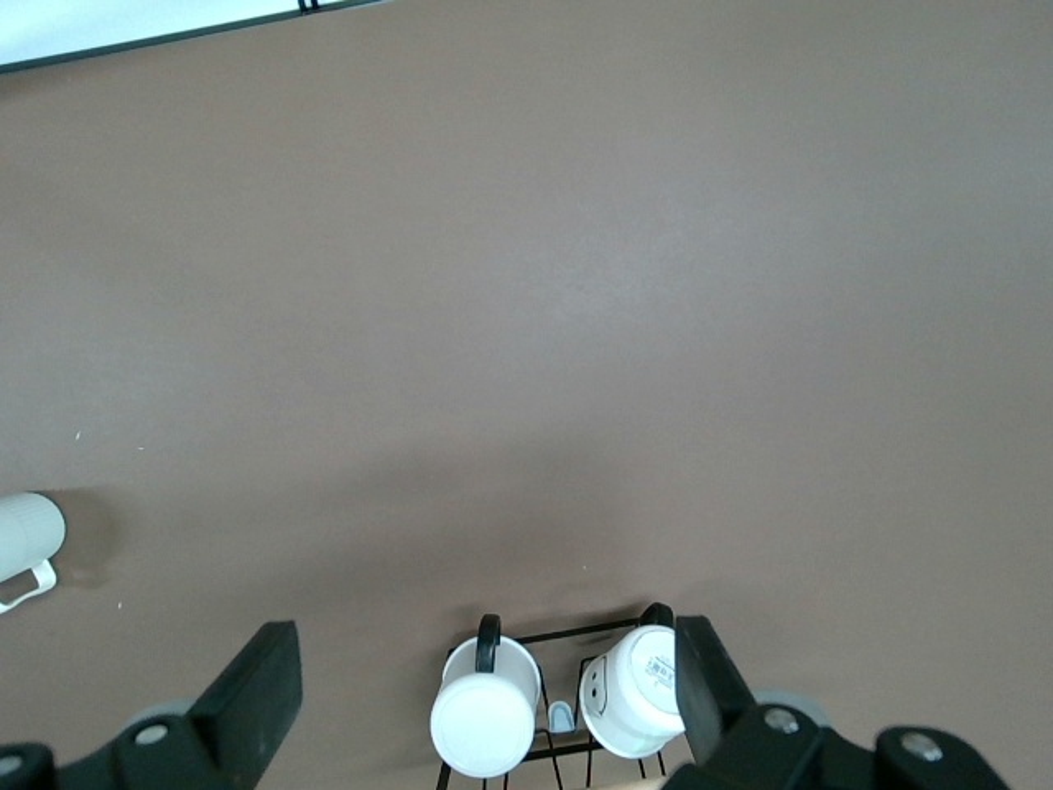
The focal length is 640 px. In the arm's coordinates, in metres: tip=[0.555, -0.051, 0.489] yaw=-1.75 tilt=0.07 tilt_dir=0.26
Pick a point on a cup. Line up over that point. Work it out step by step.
Cup: pixel (484, 708)
Spot straight below the gripper: (529, 429)
Error right in the image ≈ -0.036 m
Error up in the image ≈ -0.212 m
Image right, in the arm's axes = (cos(yaw), sin(yaw)) = (cos(-1.75), sin(-1.75)) = (-0.178, -0.984)
Image up, in the arm's axes = (-sin(yaw), cos(yaw)) = (0.984, -0.178)
Move = error right × image right + error up × image up = -0.036 × (-0.178, -0.984) + (-0.212) × (0.984, -0.178) = (-0.202, 0.073) m
Goal = tip + move = (0.555, -0.051) + (-0.202, 0.073) = (0.353, 0.022) m
Length of the move = √((-0.202)² + 0.073²) = 0.215 m
Lined up before moving (within 0.02 m)? 0.215 ≥ 0.02, so no
